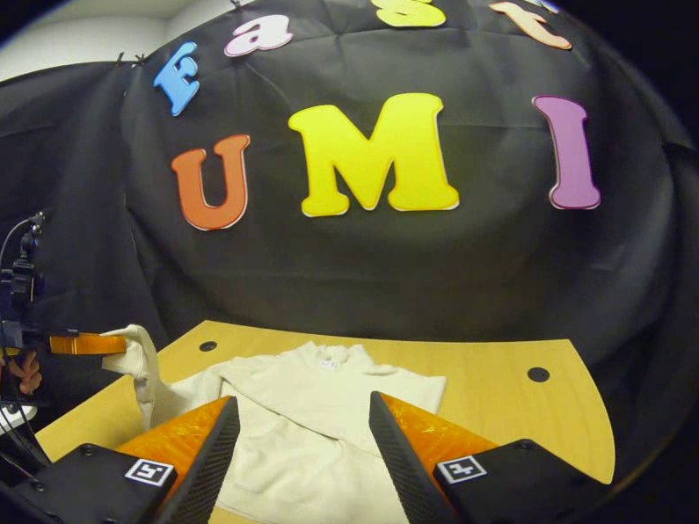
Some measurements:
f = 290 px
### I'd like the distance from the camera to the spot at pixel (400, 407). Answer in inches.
4.9

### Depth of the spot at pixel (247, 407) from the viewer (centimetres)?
45.2

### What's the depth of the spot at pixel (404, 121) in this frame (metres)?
0.550

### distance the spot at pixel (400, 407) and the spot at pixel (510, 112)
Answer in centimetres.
68.6

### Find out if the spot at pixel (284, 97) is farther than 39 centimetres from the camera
yes

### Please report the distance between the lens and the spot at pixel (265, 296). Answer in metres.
0.770

